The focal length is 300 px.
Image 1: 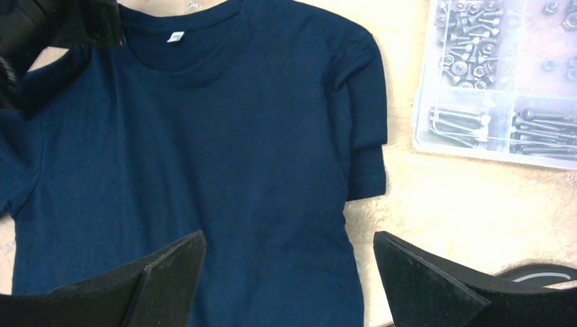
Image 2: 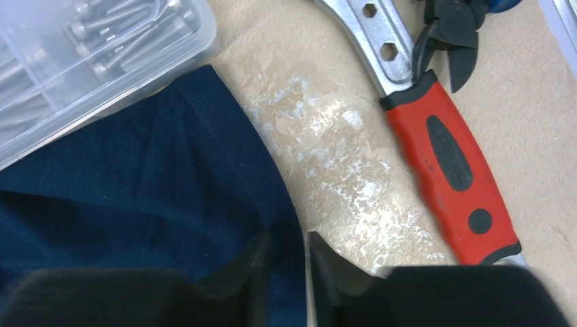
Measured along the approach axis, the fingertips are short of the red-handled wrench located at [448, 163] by 22 mm.
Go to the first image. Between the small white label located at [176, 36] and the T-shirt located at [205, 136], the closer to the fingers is the T-shirt.
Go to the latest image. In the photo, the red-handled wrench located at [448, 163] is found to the right of the gripper.
